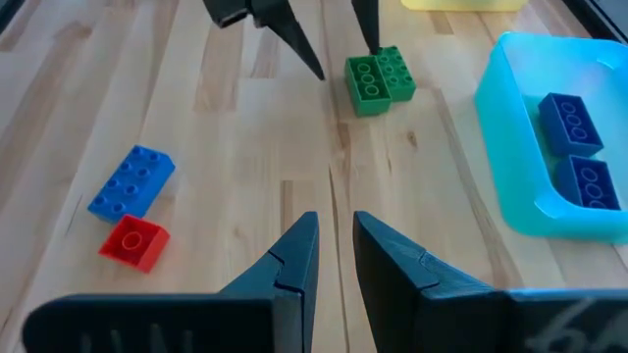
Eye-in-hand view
| grip width for the red block at (133, 245) | 3.6 centimeters |
| nearer item, the green block at (369, 92) vs the red block at (133, 245) | The red block |
